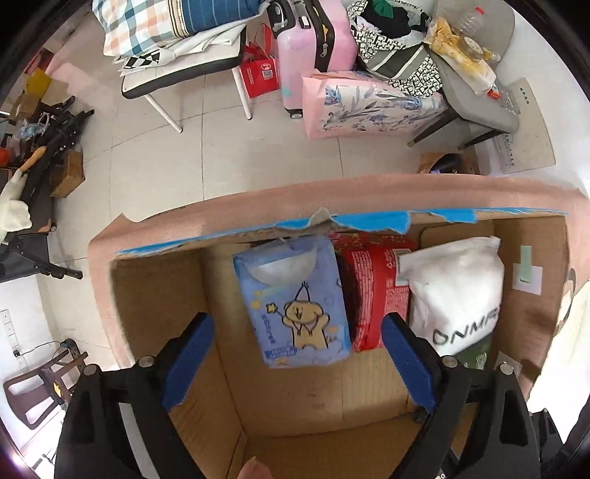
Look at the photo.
depth of pixel (x=267, y=70)
(Unit: cm) Leave out the unit. -> 69.4
Tell me which of the red pack at (x=376, y=295) and the box at (x=155, y=295) is more distant from the lens. -> red pack
Quick one: depth of the white bag at (x=457, y=295), in cm? Leave out the unit. -> 13.6
Looking at this photo, is pixel (x=335, y=366) farther from the camera than the blue pack at (x=295, y=306)? (yes/no) -> yes
What depth does the camera see pixel (x=400, y=265) at, in cm? Leave out the unit. -> 14.8
What's the camera's distance to pixel (x=242, y=372), in cm? Leave out the unit. -> 20.2
